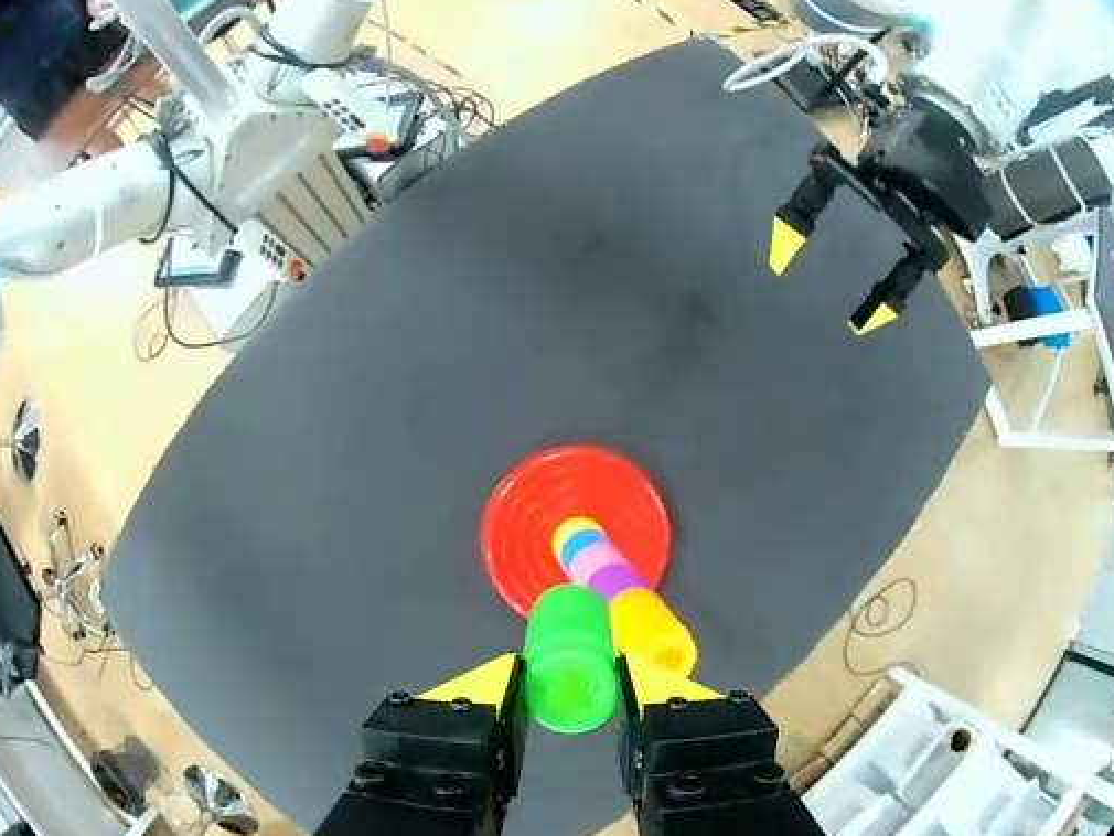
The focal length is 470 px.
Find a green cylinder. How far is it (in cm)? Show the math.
Location: (572, 660)
Endpoints: (526, 662), (614, 656)
Size in the image = sqrt((614 - 526)^2 + (662 - 656)^2) = 88 px
Real size ≈ 2.0 cm
Distance from the camera = focal length * real size / size in the image = 470 * 2.0 / 88 = 10.7 cm
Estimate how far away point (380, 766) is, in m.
0.067
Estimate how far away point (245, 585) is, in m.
0.410
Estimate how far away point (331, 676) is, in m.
0.426
